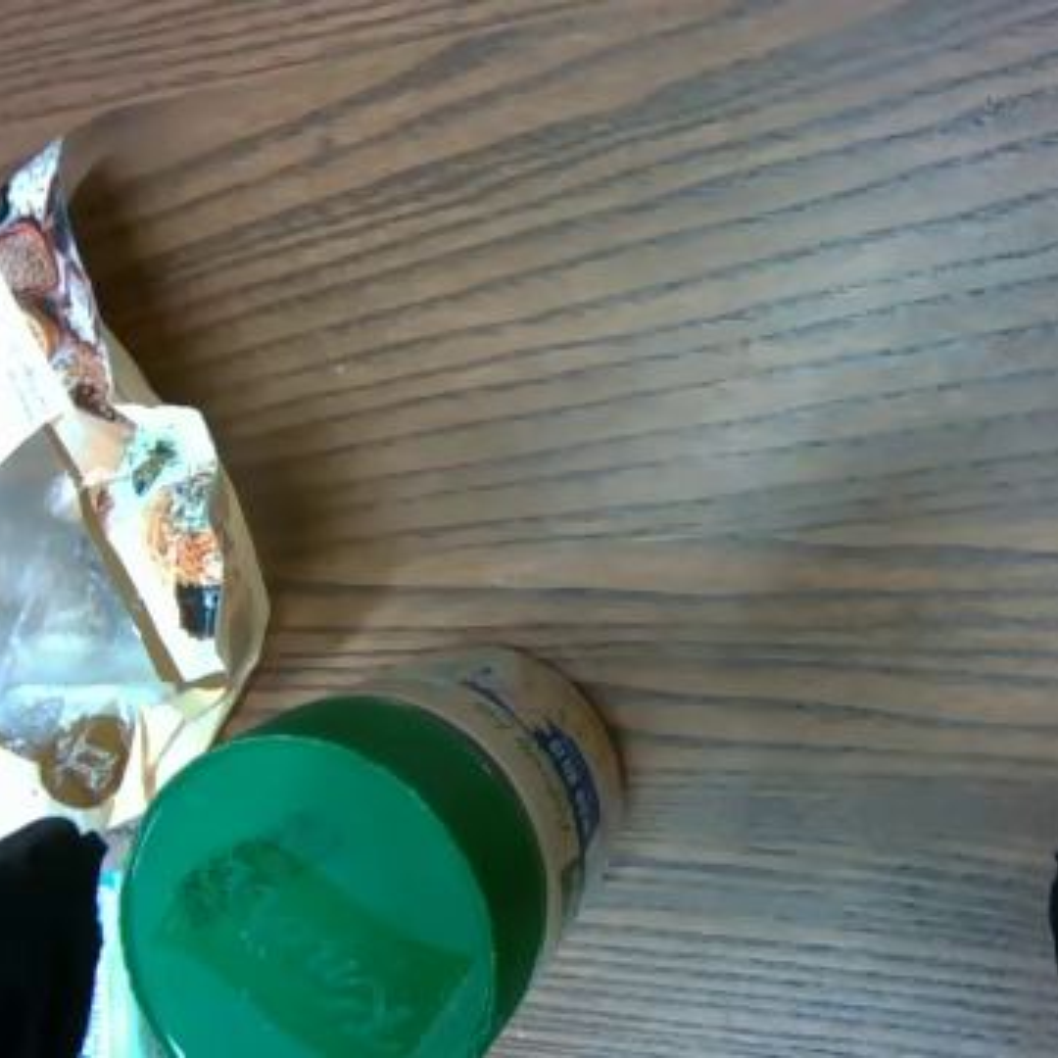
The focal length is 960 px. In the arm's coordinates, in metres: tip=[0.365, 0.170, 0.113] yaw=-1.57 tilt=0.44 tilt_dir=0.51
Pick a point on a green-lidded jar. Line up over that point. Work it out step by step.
Green-lidded jar: at (368, 850)
Spot straight below the gripper: (723, 659)
Error right in the image ≈ -0.045 m
Error up in the image ≈ -0.017 m
Image right, in the arm's axes = (cos(yaw), sin(yaw)) = (cos(-1.57), sin(-1.57)) = (0.001, -1.000)
Image up, in the arm's axes = (-sin(yaw), cos(yaw)) = (1.000, 0.001)
Move = error right × image right + error up × image up = -0.045 × (0.001, -1.000) + (-0.017) × (1.000, 0.001) = (-0.017, 0.045) m
Target = tip + move = (0.365, 0.170) + (-0.017, 0.045) = (0.348, 0.215) m
Length of the move = √((-0.017)² + 0.045²) = 0.048 m
Lined up to begin with (within 0.02 m)? 0.048 ≥ 0.02, so no
